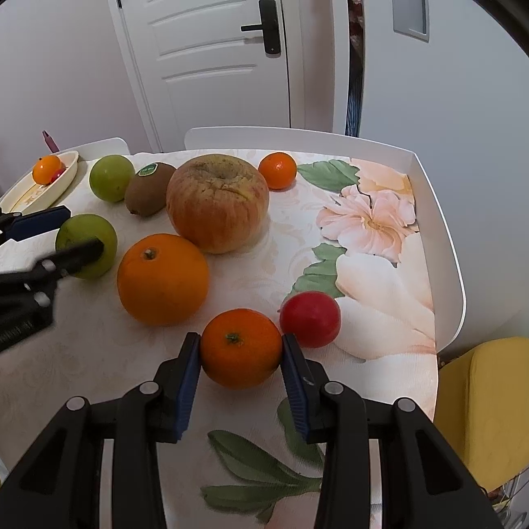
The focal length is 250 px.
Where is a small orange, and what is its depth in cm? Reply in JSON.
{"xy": [241, 346], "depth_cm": 9.8}
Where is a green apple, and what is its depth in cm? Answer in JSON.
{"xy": [110, 177], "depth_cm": 22.0}
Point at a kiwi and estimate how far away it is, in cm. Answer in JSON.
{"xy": [146, 190], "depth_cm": 20.2}
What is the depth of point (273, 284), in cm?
16.2
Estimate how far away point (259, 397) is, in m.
0.12
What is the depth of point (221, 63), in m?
0.79
